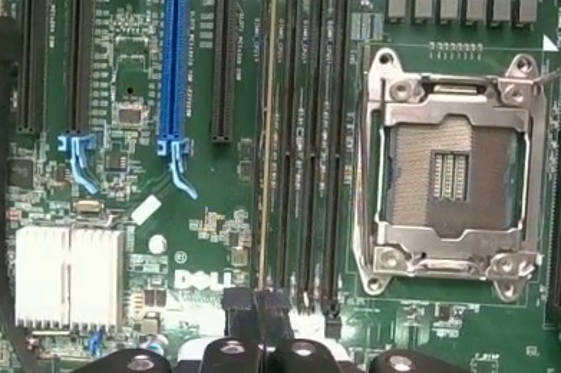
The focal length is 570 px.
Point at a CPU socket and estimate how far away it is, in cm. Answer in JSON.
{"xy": [451, 145], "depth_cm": 23.0}
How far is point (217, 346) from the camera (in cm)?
11.0
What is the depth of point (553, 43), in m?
0.228
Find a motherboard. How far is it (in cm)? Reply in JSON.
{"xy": [291, 35], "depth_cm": 23.2}
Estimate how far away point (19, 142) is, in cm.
24.3
